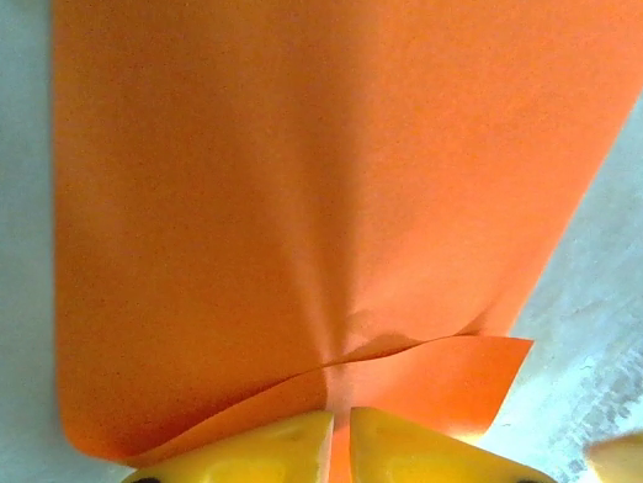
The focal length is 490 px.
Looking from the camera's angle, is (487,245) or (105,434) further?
(487,245)

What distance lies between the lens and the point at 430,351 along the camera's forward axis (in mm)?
98

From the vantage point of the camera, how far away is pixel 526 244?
0.329 feet

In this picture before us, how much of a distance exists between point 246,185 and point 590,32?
0.201 feet

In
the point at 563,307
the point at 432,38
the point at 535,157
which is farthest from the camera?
the point at 563,307

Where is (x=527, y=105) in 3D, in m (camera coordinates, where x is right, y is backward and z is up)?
(0.033, -0.076, 0.022)

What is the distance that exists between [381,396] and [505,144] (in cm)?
5.3

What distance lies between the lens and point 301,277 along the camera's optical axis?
0.068m

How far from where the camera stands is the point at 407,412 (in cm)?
10.5

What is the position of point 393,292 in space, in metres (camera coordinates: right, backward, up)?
(0.012, -0.082, -0.009)

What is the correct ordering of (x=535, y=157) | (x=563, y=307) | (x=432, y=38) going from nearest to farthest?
(x=432, y=38) < (x=535, y=157) < (x=563, y=307)

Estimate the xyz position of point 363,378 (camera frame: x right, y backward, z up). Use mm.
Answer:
(8, -89, -26)

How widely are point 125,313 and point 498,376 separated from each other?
0.320 feet

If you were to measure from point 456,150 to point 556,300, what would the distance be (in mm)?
81

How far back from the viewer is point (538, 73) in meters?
0.074

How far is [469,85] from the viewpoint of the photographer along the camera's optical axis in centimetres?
6.7

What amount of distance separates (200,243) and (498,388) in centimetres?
9.9

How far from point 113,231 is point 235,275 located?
17mm

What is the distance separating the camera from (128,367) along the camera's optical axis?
59 mm

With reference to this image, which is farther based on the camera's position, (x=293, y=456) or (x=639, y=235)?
(x=639, y=235)

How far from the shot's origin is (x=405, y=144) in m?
0.066

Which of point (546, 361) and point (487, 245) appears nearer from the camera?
point (487, 245)

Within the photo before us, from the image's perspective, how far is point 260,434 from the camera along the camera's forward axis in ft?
0.250
